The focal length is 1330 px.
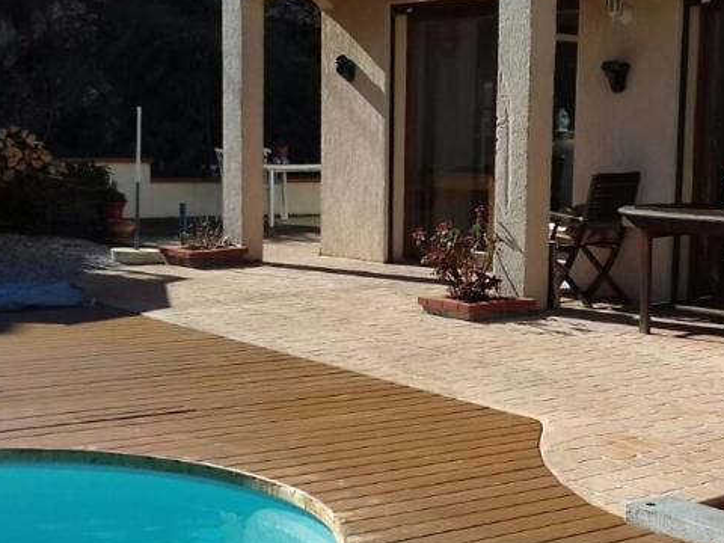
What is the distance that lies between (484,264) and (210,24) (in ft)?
56.2

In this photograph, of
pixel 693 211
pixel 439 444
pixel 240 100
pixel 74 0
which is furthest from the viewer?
pixel 74 0

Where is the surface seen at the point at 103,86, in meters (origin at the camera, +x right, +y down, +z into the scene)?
(-4.50, -3.22, 23.90)

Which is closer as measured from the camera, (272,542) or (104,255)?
(272,542)

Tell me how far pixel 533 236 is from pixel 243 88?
13.8 feet

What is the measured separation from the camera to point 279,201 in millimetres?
19376

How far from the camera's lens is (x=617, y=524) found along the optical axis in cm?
481

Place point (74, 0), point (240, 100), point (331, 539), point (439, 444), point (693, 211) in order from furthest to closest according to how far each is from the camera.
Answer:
point (74, 0)
point (240, 100)
point (693, 211)
point (439, 444)
point (331, 539)

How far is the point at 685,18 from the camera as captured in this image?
9.68 meters

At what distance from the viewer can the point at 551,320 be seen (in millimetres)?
9486

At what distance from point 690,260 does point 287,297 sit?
321 cm

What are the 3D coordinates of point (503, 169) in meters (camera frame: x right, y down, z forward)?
(1.04, -0.75, 9.78)

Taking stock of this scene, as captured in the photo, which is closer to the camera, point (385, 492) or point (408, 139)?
point (385, 492)

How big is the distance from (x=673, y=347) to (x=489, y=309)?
63.3 inches

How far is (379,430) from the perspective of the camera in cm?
625

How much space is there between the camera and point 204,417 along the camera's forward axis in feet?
21.6

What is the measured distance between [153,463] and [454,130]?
758 cm

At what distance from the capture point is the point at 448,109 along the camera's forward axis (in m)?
12.8

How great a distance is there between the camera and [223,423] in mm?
6452

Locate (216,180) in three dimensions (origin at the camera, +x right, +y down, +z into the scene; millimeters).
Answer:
(-2093, -1315, 19602)

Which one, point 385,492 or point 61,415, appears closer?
point 385,492

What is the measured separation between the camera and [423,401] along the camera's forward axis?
6.89 m

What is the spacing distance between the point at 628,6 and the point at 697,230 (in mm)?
2687
